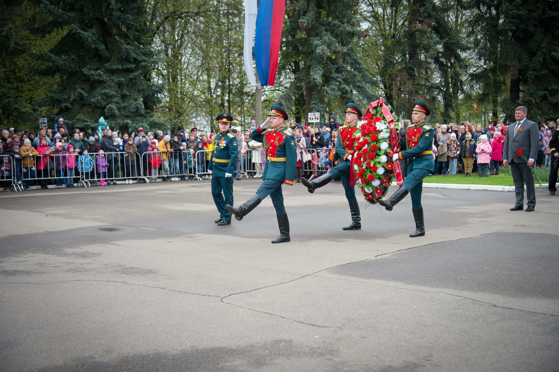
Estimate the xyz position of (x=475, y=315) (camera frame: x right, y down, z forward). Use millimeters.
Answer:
(1761, 1167, 4914)

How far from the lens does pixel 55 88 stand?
90.1ft

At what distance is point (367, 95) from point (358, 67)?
168cm

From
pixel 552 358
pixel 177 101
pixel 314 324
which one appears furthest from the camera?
pixel 177 101

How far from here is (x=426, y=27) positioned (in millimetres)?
34844

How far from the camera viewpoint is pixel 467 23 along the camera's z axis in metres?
33.8

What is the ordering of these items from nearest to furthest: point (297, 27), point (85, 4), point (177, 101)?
1. point (85, 4)
2. point (297, 27)
3. point (177, 101)

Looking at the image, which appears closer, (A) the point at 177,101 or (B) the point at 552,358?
(B) the point at 552,358

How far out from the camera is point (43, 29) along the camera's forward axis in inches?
1030

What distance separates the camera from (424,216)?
11531 millimetres

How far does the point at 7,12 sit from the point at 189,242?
24.6 m

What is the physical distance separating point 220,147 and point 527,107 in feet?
82.1

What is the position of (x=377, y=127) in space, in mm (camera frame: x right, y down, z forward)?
(1651, -990, 9258)

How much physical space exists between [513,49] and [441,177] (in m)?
13.4

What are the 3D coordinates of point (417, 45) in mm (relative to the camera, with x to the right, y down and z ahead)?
(9068, -9209, 35844)

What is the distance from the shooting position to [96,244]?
345 inches

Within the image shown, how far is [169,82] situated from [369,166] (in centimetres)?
2984

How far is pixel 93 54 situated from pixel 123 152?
797 cm

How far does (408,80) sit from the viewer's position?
35406mm

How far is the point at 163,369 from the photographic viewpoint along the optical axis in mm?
3922

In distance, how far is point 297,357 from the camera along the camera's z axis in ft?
13.3

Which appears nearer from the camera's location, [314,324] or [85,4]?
[314,324]

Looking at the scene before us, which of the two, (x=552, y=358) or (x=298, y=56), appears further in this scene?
(x=298, y=56)
